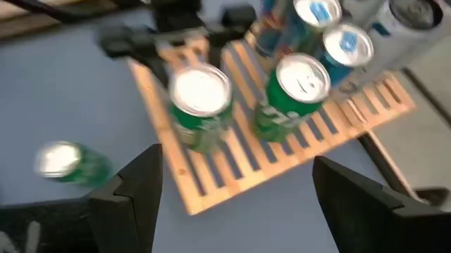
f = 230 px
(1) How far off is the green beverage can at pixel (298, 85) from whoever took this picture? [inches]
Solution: 8.7 in
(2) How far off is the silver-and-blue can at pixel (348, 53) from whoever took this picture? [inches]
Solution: 9.0 in
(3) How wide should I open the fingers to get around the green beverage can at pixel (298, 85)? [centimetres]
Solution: 5.4 cm
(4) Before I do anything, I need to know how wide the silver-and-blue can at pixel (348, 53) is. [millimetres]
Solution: 57 mm
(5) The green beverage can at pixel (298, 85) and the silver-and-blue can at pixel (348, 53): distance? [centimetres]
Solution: 6.4 cm
